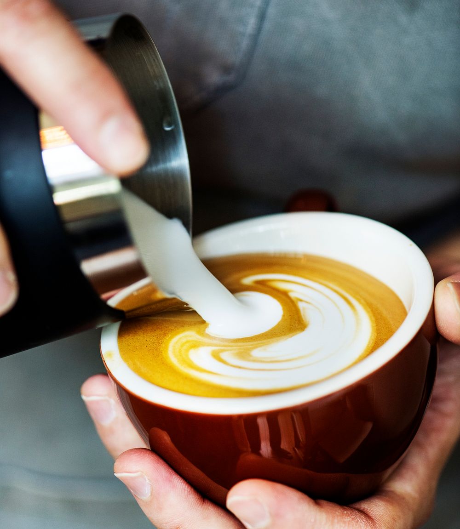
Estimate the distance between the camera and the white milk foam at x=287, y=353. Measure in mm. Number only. 248
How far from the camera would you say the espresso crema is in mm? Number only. 249
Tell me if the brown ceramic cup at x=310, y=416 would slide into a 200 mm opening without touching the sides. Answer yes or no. yes
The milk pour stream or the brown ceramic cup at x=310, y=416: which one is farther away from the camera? milk pour stream
